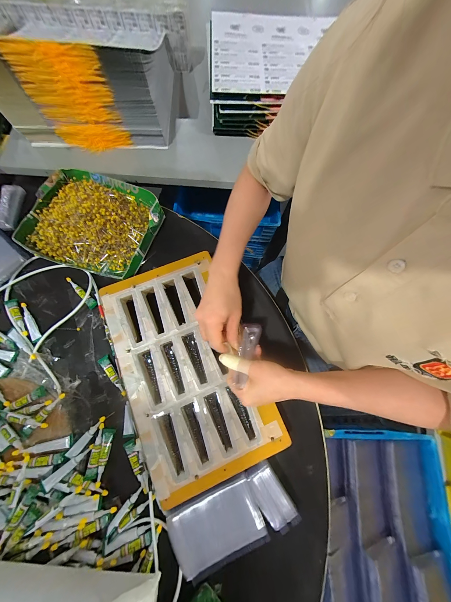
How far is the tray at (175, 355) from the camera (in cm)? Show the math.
Edge pixels: (138, 274), (228, 478)
True size ≈ 40.7 cm
Size in the image = √((228 - 138)² + (478 - 274)²) = 223 px
Focal length ≈ 210 px
Distance = focal length × true size / size in the image = 210 × 40.7 / 223 = 38.3 cm
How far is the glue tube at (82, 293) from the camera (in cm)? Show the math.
Edge pixels: (67, 277), (94, 308)
True size ≈ 8.3 cm
Size in the image = √((94 - 67)² + (308 - 277)²) = 41 px
Distance = focal length × true size / size in the image = 210 × 8.3 / 41 = 42.5 cm
